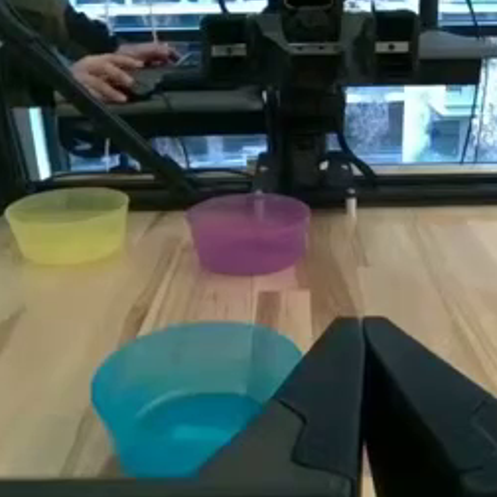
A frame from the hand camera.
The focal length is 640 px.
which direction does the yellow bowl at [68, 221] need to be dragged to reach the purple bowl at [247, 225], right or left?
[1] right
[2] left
[1] right

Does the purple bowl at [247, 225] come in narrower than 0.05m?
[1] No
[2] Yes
[1] No

